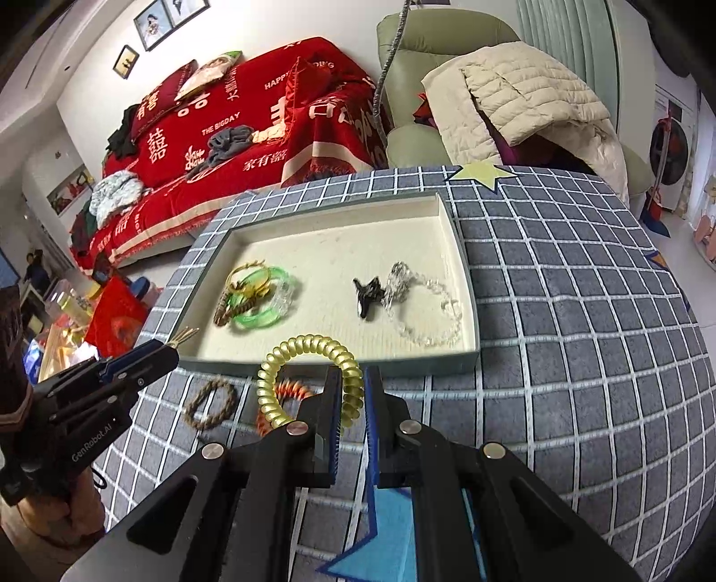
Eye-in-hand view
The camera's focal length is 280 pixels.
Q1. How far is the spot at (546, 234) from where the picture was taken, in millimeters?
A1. approx. 256 mm

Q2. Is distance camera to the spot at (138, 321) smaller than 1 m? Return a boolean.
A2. true

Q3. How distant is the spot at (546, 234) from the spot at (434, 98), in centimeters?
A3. approx. 61.0 cm

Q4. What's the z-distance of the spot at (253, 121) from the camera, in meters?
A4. approx. 1.251 m

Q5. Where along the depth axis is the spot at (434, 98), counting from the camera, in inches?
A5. approx. 23.4 in

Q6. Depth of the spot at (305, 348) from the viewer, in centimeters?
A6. approx. 13.9 cm

